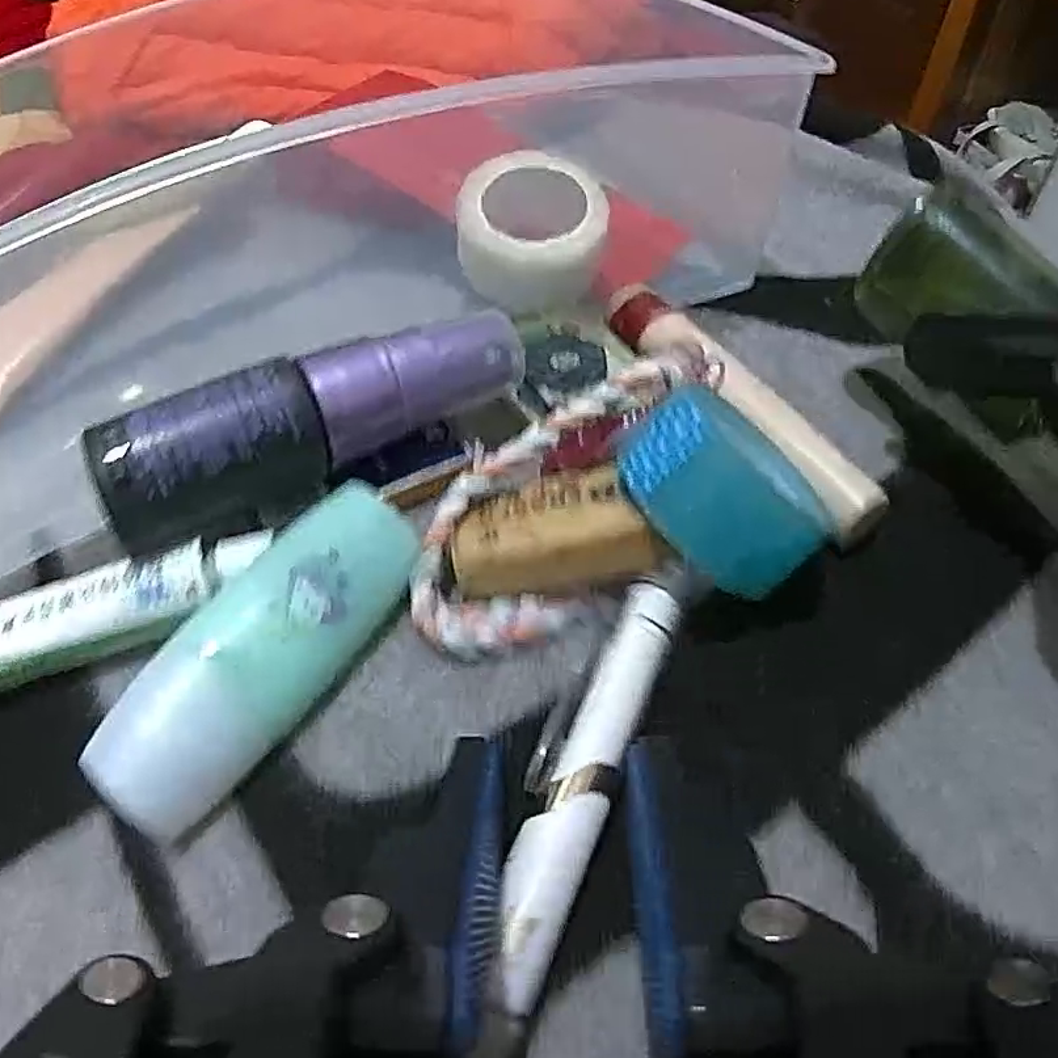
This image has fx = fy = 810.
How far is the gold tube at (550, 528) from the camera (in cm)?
15.5
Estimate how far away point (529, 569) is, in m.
0.142
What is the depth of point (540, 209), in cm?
16.1
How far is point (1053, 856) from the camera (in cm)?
12.2
